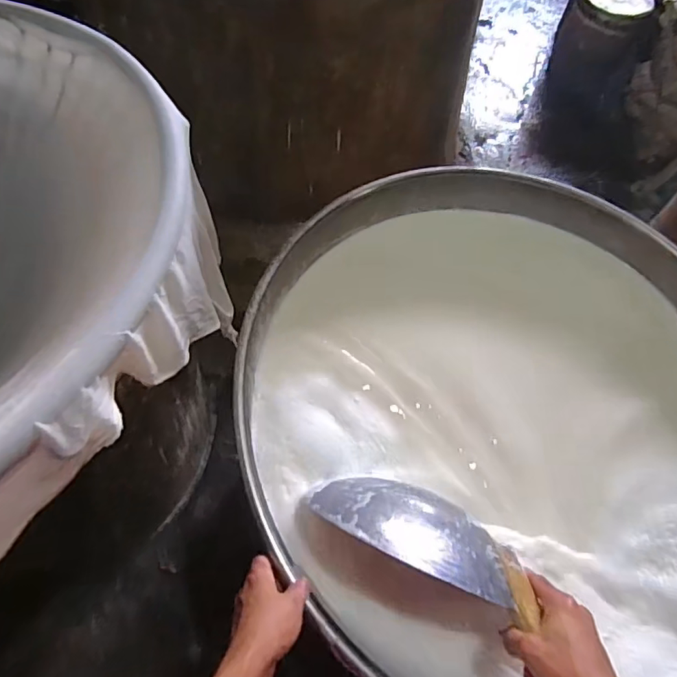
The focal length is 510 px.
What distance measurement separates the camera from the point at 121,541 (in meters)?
1.285

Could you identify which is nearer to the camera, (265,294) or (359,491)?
(359,491)

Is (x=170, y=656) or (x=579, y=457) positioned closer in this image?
(x=579, y=457)

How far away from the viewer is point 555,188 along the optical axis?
86.7cm

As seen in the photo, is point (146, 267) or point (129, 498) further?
point (129, 498)

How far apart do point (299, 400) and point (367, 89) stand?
0.908m

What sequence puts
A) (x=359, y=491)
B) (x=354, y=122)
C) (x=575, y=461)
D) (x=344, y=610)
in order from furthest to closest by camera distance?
(x=354, y=122)
(x=575, y=461)
(x=344, y=610)
(x=359, y=491)

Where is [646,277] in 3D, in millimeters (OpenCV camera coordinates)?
(536, -109, 894)

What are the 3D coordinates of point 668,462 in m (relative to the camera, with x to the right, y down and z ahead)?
(0.466, 0.169, 0.765)

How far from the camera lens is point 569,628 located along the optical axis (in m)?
0.523

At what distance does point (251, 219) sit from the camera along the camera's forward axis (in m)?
1.474

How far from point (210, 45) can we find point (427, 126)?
2.204 feet

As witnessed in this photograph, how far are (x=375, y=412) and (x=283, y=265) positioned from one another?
25.9 centimetres

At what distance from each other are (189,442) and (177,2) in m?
1.035

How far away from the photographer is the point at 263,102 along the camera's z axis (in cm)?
127.8

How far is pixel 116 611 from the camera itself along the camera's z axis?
4.194ft

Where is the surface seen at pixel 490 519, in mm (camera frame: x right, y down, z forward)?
(210, 244, 757)

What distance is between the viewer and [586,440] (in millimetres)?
788

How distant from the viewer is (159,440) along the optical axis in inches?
40.55

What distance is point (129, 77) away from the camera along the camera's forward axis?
0.708 metres

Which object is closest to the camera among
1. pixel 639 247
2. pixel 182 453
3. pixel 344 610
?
pixel 344 610

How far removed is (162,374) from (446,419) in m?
0.433

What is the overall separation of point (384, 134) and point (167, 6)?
650 mm
